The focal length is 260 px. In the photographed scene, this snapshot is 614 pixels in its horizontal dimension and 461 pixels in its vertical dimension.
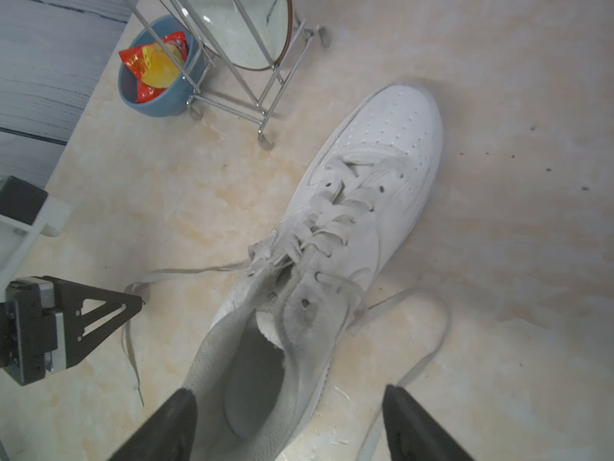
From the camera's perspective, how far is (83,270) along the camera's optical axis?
1.051 ft

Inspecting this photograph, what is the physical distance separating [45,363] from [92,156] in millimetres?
298

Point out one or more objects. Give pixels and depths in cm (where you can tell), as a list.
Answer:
- wire rack [263, 121]
- shoe [369, 188]: 18.5 cm
- blue bowl [158, 83]: 30.2 cm

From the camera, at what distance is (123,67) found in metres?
0.311

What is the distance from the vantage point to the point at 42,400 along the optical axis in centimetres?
29.0

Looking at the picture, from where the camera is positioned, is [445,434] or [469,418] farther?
[469,418]

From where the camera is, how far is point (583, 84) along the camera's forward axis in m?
0.206

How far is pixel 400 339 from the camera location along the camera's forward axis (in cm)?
19.5

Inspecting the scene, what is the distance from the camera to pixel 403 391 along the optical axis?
84mm

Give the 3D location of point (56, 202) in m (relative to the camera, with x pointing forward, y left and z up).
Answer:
(0.204, 0.211, 0.022)

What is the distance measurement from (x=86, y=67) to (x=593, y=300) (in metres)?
0.687

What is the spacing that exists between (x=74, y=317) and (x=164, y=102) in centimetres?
22.4

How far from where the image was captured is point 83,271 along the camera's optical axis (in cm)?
32.0

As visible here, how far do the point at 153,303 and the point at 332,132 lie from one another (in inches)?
10.09

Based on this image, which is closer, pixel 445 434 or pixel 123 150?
pixel 445 434

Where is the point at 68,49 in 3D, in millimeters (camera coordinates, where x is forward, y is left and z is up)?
(410, 388, 273)

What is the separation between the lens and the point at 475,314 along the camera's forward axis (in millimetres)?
187

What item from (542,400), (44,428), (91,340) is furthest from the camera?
(44,428)
